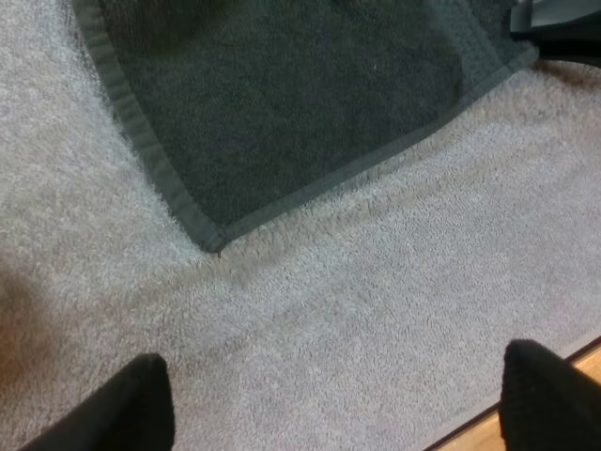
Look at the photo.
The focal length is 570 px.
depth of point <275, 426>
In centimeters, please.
~31.3 cm
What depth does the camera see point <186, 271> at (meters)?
~0.308 m
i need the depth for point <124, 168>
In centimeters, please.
~30.5 cm
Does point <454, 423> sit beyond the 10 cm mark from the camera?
Yes
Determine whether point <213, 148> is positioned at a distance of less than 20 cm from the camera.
No
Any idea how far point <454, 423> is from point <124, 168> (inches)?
~9.5 in
